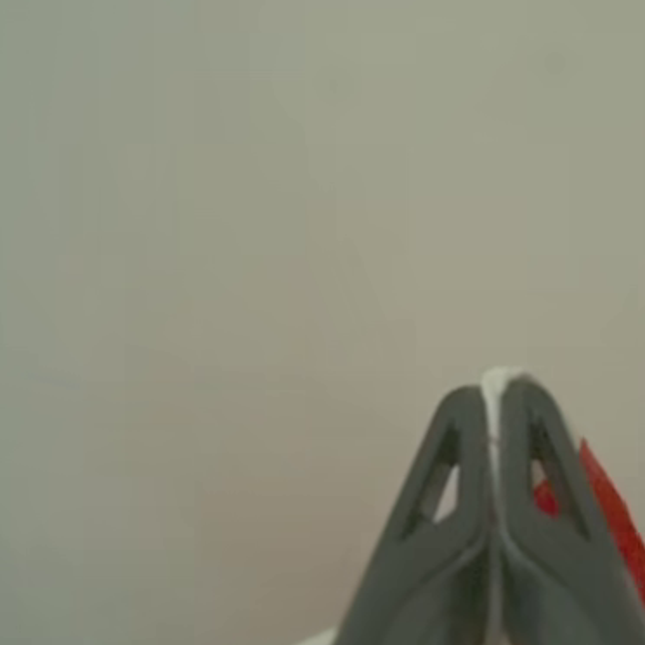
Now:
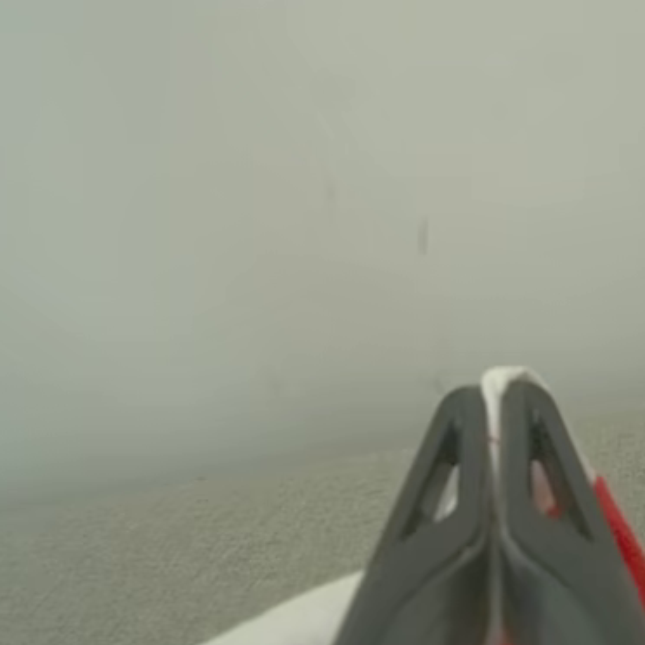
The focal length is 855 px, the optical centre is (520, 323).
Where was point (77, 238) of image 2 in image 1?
[43, 617]
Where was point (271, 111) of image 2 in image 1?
[271, 531]
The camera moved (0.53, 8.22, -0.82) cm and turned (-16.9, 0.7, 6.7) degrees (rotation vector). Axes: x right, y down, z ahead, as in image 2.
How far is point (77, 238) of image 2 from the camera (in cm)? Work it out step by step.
Same point in image 1: (43, 617)
Lens distortion: small
Corrected for the turn = (43, 617) rotated by (16.9, -0.7, -6.7) degrees = (81, 406)
Shift in y = 406 - 238 = 168 px
Pixels from centre = 406 - 323 = 83 px
Depth = (focal length · move down - pixels from centre · move ahead) / shift = (855 · 8.22 - 83 · (-0.82)) / 168 = (7028.1 - (-68.06)) / 168 = 7096.16 / 168 = 42.2 cm
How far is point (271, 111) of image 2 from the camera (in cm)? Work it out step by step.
Same point in image 1: (271, 531)
Lens distortion: small
Corrected for the turn = (271, 531) rotated by (16.9, -0.7, -6.7) degrees = (278, 303)
Shift in y = 303 - 111 = 192 px
Pixels from centre = 303 - 323 = -20 px
Depth = (focal length · move down - pixels from centre · move ahead) / shift = (855 · 8.22 - (-20) · (-0.82)) / 192 = (7028.1 - 16.4) / 192 = 7011.7 / 192 = 36.5 cm
